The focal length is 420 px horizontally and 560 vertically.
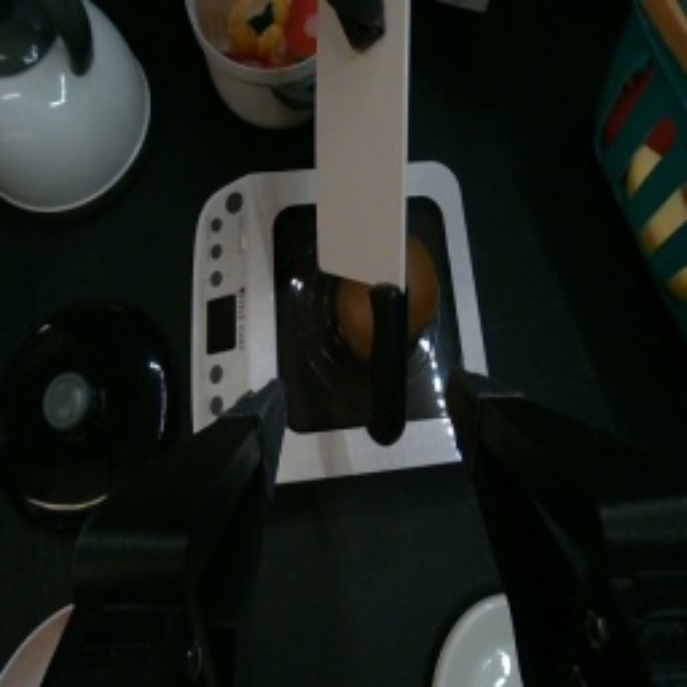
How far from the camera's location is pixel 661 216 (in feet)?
0.934

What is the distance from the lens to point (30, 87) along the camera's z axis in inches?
10.46

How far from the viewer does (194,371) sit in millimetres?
267

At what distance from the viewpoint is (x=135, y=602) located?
7.0cm

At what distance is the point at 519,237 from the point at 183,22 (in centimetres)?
31.5

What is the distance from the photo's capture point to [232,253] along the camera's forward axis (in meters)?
0.280

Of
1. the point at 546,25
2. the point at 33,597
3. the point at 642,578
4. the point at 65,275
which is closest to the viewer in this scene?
the point at 642,578

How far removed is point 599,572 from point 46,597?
0.297 m

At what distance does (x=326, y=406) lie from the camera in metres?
0.257

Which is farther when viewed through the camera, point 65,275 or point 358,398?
point 65,275

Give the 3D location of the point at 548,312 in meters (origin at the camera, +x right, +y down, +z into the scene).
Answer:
(0.151, -0.016, 0.312)

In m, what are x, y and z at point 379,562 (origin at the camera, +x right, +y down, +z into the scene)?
(0.022, 0.105, 0.266)

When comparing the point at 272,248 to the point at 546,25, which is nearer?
the point at 272,248

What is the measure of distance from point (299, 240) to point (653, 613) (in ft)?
0.804

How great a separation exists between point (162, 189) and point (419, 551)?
0.272 m

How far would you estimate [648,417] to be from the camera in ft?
0.973

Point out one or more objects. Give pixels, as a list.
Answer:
- scale [334, 318]

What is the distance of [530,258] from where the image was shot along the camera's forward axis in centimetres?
32.1
